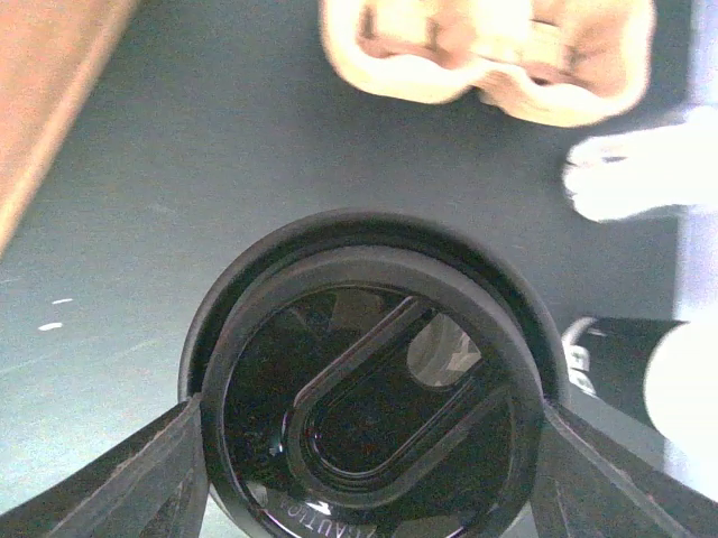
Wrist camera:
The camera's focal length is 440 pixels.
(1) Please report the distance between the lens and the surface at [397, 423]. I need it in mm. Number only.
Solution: 92
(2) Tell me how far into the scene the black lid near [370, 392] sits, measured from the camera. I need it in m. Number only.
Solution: 0.092
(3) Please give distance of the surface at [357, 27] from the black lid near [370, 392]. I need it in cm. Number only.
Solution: 24.8
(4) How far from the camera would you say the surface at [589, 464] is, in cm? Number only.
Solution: 7.2
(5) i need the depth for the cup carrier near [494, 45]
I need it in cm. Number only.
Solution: 26.6
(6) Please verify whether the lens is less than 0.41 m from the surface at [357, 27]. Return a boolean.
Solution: True
